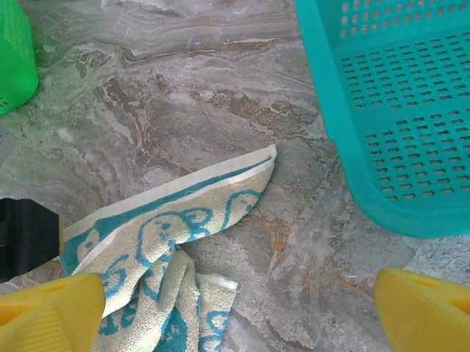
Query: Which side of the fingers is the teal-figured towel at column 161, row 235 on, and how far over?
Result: 2.2 in to the left
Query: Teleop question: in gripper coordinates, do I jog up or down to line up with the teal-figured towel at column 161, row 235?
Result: Down
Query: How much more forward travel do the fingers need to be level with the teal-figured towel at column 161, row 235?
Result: About 4.0 in
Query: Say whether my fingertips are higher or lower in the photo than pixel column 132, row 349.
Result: Higher
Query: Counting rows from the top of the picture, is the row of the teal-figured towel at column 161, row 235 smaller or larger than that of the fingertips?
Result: Smaller
